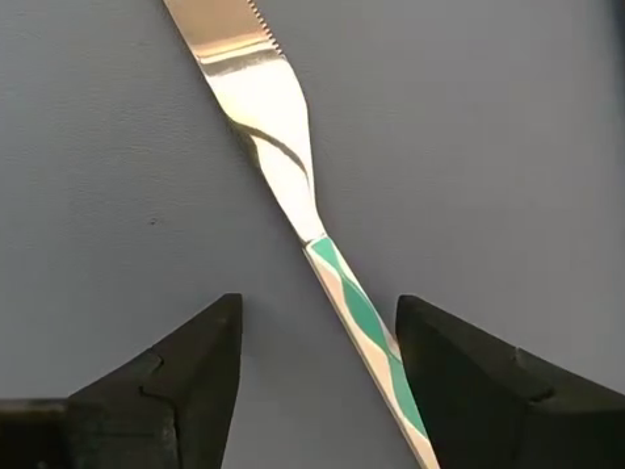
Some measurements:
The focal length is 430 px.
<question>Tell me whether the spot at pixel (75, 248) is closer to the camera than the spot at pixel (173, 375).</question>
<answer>no</answer>
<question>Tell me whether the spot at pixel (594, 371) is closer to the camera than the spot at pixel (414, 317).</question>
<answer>no</answer>
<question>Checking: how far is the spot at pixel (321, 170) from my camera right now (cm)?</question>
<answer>approx. 10.4 cm</answer>
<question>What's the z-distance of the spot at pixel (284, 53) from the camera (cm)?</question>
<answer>approx. 9.7 cm</answer>
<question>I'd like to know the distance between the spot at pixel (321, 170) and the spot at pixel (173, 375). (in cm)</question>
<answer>approx. 6.0 cm</answer>
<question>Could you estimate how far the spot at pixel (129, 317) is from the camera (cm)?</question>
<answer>approx. 10.5 cm</answer>
